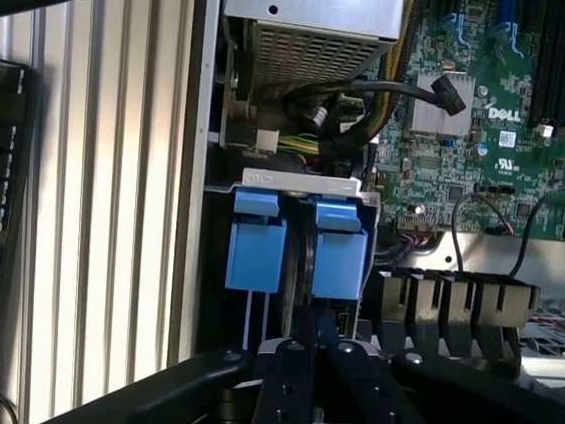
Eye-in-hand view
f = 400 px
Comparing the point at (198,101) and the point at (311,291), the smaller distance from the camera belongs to the point at (198,101).
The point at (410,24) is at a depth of 20.3 cm.
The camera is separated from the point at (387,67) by 20.8 cm.
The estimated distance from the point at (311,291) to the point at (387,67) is 12.7 cm.
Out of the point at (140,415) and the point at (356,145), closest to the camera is the point at (140,415).
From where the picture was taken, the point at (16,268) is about 29.9 cm away.
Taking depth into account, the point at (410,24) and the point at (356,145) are 6.8 cm apart.
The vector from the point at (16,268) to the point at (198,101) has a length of 25.7 cm.
